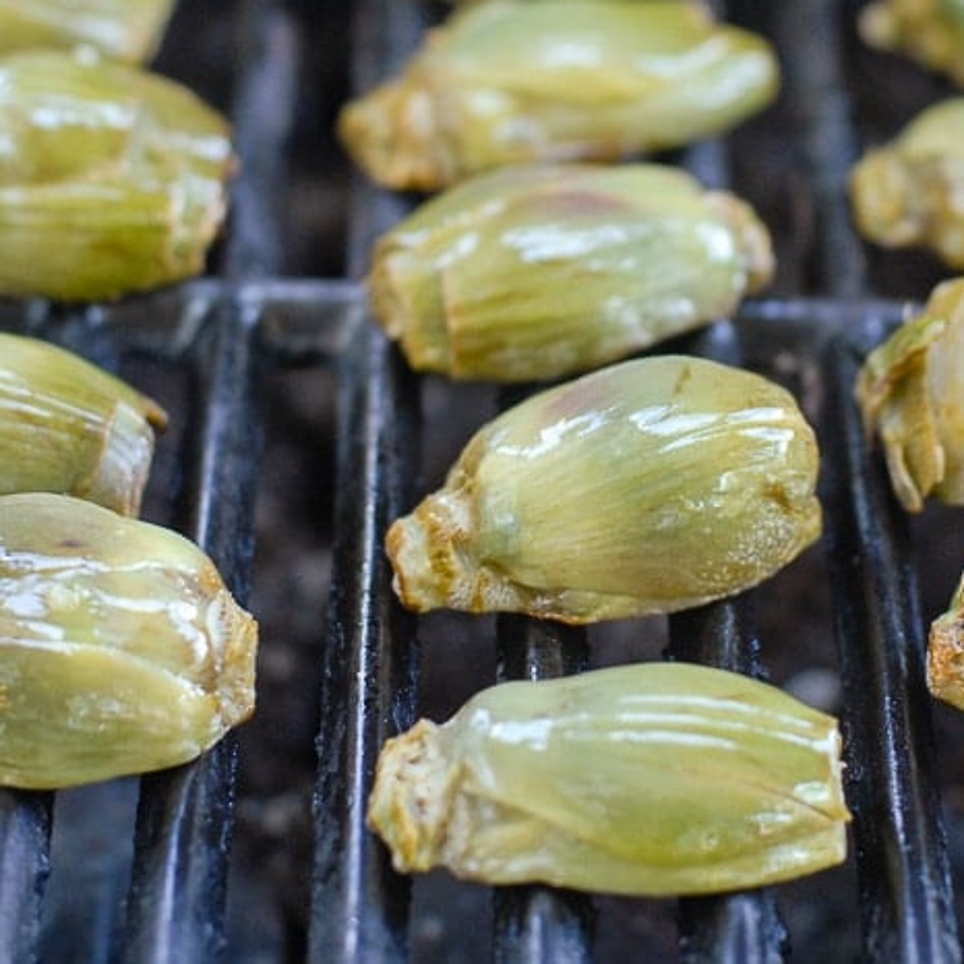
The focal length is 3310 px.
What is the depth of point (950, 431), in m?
0.42
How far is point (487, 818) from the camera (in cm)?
38.5
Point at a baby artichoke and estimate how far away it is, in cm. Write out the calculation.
Position in the image: (617, 785)
Endpoints: (373, 789), (836, 780)
Size in pixels = √((836 - 373)² + (789 - 780)²) = 463 px
Real size ≈ 5.4 cm
Distance from the camera = focal length × real size / size in pixels = 3310 × 5.4 / 463 = 38.6 cm
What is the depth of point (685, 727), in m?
0.39
